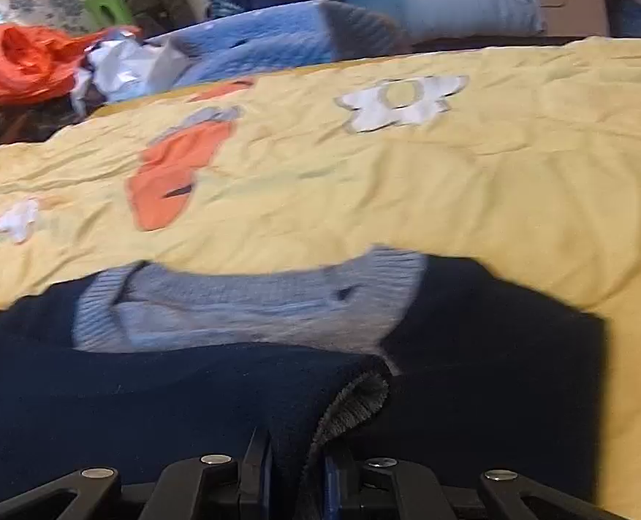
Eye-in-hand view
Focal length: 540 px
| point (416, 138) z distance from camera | 35.2 centimeters. |
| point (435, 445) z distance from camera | 17.9 centimeters. |
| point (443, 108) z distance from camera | 37.5 centimeters. |
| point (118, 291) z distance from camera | 31.6 centimeters. |
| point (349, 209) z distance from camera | 31.8 centimeters. |
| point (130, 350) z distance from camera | 27.8 centimeters. |
